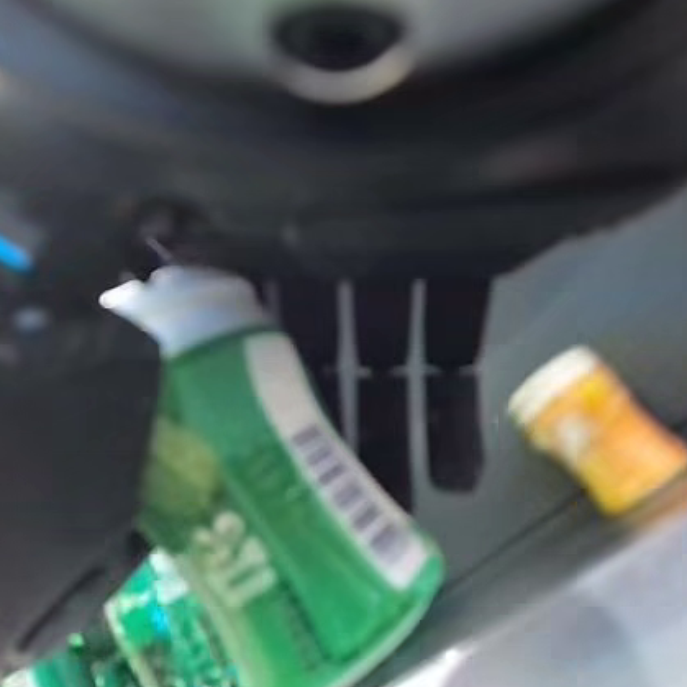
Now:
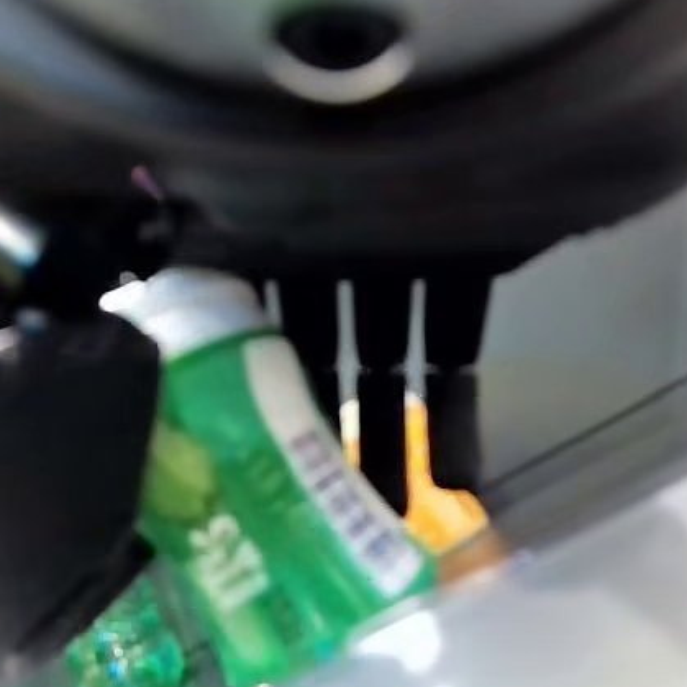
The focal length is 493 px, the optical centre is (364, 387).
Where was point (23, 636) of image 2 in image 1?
on the gripper
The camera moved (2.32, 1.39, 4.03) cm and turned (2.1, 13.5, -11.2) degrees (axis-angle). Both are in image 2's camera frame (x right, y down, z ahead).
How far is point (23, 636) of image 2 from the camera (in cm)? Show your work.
Match in image 1: it moves with the camera, so can't triangulate
Estimated depth ~ 6.1 cm
